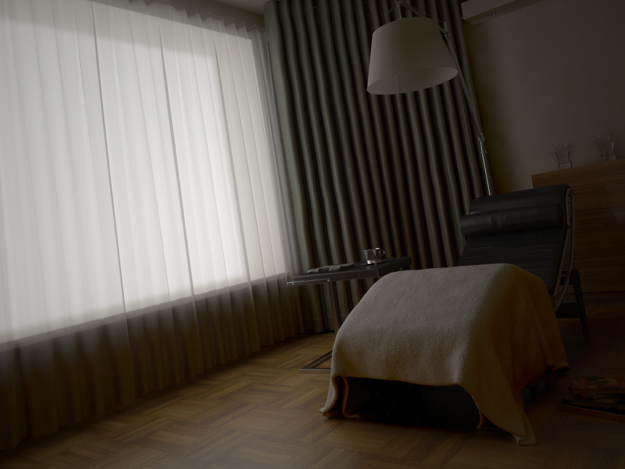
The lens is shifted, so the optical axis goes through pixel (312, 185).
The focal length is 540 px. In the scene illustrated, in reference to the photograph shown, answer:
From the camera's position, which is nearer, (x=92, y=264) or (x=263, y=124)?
(x=92, y=264)

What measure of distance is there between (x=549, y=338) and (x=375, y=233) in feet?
5.80

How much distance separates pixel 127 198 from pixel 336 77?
1818 millimetres

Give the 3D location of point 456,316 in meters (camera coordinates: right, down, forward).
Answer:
(0.51, 0.46, 1.92)

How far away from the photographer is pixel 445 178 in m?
4.10

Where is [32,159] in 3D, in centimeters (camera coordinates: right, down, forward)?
(-135, -13, 260)

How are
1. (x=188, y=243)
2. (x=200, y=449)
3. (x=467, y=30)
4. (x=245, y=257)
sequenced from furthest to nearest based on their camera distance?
(x=467, y=30) → (x=245, y=257) → (x=188, y=243) → (x=200, y=449)

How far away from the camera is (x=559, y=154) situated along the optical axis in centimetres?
365

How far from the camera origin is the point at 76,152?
2.77 metres

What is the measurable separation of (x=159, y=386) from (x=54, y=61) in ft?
5.88

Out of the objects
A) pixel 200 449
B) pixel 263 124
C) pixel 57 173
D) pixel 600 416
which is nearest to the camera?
pixel 600 416

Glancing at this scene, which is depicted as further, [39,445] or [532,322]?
[39,445]

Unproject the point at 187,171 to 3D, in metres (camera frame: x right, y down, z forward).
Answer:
(-0.77, -0.09, 3.30)

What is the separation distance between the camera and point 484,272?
2.14 meters

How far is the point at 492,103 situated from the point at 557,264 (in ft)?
6.18

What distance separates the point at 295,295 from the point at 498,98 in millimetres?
2204

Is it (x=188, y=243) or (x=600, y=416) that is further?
(x=188, y=243)

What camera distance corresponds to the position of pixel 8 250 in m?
2.48

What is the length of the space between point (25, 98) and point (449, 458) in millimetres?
2421

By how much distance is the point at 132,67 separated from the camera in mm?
3131

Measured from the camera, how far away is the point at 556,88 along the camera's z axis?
3.98 m

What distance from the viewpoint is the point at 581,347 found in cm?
262

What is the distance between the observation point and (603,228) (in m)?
3.43
